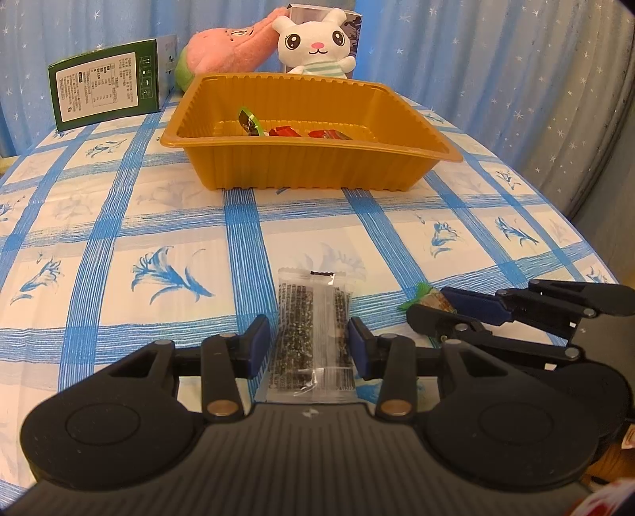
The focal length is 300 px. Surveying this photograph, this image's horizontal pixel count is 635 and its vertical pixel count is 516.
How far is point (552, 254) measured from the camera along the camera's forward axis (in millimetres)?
272

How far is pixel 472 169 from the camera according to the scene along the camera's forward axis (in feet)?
1.28

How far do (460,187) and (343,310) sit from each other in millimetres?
279

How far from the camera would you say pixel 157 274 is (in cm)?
19.1

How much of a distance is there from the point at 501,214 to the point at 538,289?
0.20 meters

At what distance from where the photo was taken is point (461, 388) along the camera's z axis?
62 mm

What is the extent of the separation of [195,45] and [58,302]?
1.633 feet

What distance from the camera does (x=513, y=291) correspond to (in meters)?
0.15

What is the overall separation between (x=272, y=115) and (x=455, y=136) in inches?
13.50

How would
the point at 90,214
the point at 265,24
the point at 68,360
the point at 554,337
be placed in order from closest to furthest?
the point at 68,360 → the point at 554,337 → the point at 90,214 → the point at 265,24

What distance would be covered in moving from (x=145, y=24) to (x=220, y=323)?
0.85 metres

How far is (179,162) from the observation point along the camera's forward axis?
0.975ft

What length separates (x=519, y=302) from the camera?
145 mm

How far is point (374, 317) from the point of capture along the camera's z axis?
0.19 metres

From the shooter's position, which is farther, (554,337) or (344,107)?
(344,107)

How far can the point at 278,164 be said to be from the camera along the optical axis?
0.819 feet

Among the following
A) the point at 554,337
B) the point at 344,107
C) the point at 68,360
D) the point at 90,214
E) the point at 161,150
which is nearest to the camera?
the point at 68,360

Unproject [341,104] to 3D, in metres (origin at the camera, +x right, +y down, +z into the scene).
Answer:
(0.046, -0.210, 0.389)

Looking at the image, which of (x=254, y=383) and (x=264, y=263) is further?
(x=264, y=263)

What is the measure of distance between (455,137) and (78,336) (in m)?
0.60

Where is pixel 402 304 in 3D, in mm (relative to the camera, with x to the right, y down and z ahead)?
(66, 38, 200)

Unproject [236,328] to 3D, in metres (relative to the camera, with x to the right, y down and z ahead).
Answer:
(-0.044, 0.047, 0.173)

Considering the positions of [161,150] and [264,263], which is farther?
[161,150]
